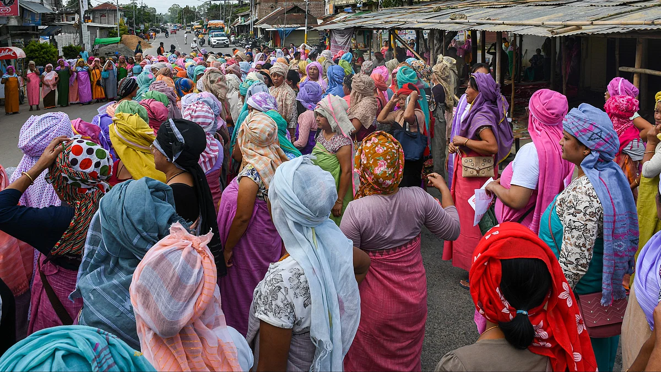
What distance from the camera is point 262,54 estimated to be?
58.1 feet

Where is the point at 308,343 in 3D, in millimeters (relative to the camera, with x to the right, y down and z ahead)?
(-88, 635, 2236)

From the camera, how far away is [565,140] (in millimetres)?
3059

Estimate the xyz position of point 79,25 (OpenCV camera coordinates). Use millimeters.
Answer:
(-18994, -12108, 41938)

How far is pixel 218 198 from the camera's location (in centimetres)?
471

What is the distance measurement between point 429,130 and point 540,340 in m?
4.95

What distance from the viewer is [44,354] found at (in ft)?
4.42

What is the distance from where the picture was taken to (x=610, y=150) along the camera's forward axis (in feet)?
9.61

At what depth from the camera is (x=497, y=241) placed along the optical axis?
79.1 inches

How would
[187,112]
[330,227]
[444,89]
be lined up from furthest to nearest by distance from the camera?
[444,89] → [187,112] → [330,227]

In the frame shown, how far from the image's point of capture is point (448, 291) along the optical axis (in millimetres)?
4926

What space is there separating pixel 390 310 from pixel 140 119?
2262 mm

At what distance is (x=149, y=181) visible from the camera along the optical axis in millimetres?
2520

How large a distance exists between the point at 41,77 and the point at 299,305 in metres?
19.4

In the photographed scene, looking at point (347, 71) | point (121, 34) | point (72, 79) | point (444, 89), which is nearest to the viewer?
point (444, 89)

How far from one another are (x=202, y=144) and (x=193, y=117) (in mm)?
1710

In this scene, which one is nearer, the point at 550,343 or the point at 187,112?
the point at 550,343

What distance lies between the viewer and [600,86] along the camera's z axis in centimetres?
1441

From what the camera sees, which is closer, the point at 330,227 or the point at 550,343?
the point at 550,343

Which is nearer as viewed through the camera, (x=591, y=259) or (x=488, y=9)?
(x=591, y=259)

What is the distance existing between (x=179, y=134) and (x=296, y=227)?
4.13 feet

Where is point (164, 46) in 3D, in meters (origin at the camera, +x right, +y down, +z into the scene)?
(-18.65, -15.70, 62.56)

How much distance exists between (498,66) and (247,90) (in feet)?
15.9
